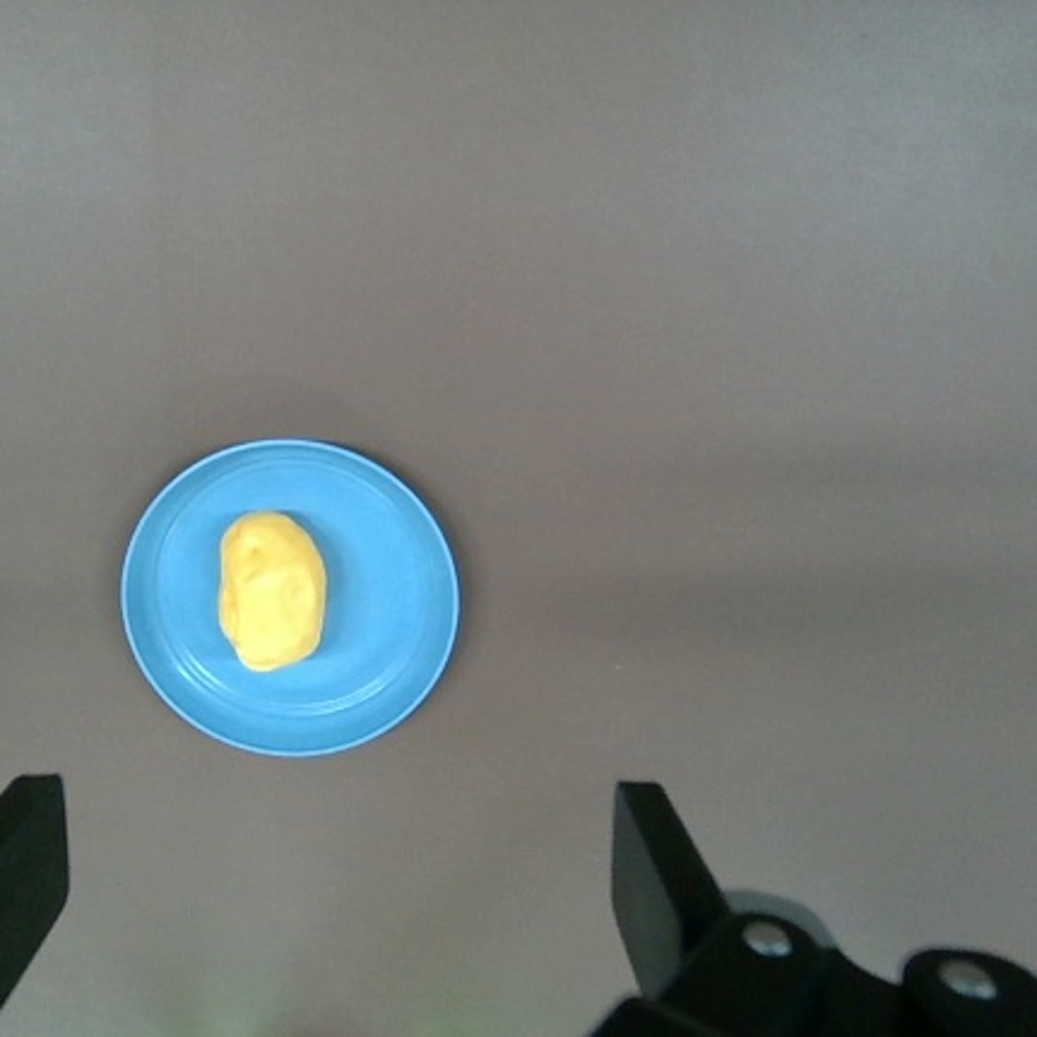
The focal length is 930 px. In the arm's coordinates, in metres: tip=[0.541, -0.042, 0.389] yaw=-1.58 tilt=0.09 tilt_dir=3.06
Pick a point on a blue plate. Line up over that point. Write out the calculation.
Blue plate: pixel (390, 614)
Where the gripper would land: (389, 430)
Error right in the image: about 0.000 m
Error up in the image: about -0.111 m
Image right, in the arm's axes = (cos(yaw), sin(yaw)) = (cos(-1.58), sin(-1.58)) = (-0.009, -1.000)
Image up, in the arm's axes = (-sin(yaw), cos(yaw)) = (1.000, -0.009)
Move = error right * image right + error up * image up = 0.000 * (-0.009, -1.000) + (-0.111) * (1.000, -0.009) = (-0.111, 0.001) m
Goal = tip + move = (0.541, -0.042) + (-0.111, 0.001) = (0.430, -0.041) m
Distance to move = sqrt((-0.111)^2 + 0.001^2) = 0.111 m
Lined up to begin with (within 0.02 m)? 0.111 >= 0.02, so no
